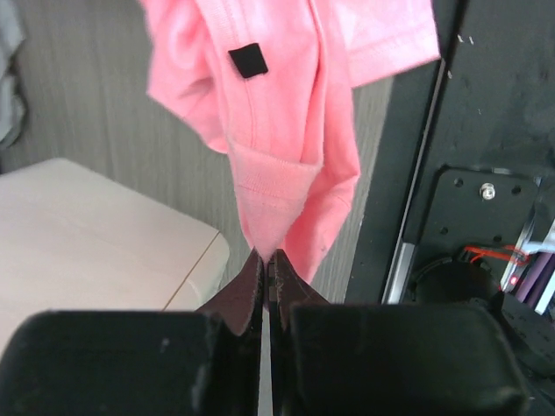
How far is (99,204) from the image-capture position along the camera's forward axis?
280 millimetres

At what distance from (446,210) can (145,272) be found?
231mm

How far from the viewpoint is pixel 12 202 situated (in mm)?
243

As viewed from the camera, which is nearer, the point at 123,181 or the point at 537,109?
the point at 537,109

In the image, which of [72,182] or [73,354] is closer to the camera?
[73,354]

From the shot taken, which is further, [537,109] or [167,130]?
[167,130]

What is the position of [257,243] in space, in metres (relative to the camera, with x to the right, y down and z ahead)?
(-0.009, 0.015, 0.148)

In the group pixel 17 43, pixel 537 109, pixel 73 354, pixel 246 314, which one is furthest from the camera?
pixel 17 43

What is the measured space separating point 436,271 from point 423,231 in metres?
0.03

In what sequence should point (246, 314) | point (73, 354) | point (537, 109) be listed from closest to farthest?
1. point (73, 354)
2. point (246, 314)
3. point (537, 109)

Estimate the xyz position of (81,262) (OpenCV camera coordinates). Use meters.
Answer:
(-0.128, 0.036, 0.223)

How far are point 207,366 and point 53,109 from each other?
0.34 m

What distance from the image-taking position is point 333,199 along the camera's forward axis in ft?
0.59

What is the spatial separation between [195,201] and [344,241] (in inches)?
5.36

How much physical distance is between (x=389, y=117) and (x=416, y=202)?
71mm

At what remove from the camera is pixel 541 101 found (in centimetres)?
22.8

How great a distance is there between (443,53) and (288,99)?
0.450 feet

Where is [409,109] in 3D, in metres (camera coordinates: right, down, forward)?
(0.098, -0.074, 0.255)

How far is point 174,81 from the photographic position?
0.21m

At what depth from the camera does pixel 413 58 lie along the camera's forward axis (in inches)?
9.12

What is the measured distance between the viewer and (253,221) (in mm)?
152

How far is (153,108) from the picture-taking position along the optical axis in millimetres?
281

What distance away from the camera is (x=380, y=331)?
0.03 meters
